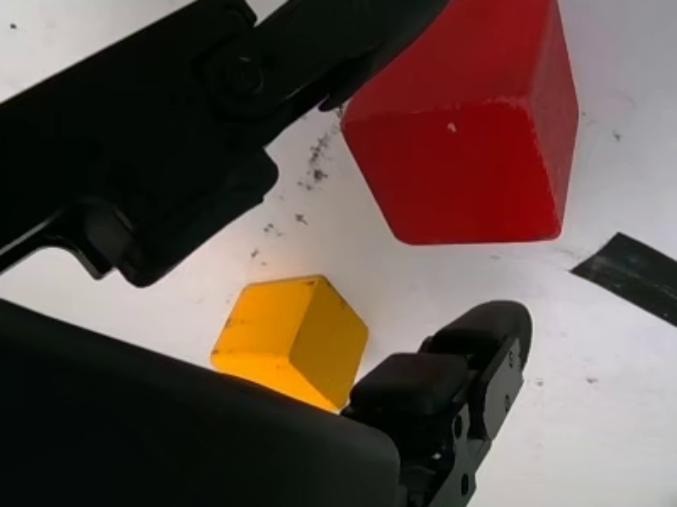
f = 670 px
Question: What depth does the camera see pixel (x=626, y=255) at? A rough figure will do.
Answer: About 0.24 m

Question: In this picture, how far from the camera is pixel (x=603, y=217)? A rough figure will do.
Answer: About 0.23 m

Question: Which has the larger distance to the camera, pixel (x=570, y=9) or pixel (x=73, y=48)?
Answer: Pixel (x=73, y=48)

Question: For this image, determine the depth of pixel (x=606, y=375). A rough figure will do.
Answer: About 0.30 m

Question: Which of the two, pixel (x=302, y=194) or pixel (x=369, y=307), is further from the camera?
Answer: Pixel (x=369, y=307)

Question: how far between pixel (x=302, y=194) and pixel (x=570, y=9)
A rough figure will do.
Answer: About 0.13 m

Question: If you stretched a string from pixel (x=606, y=375) straight to pixel (x=603, y=217), how long would it be? A rough figure will do.
Answer: About 0.10 m

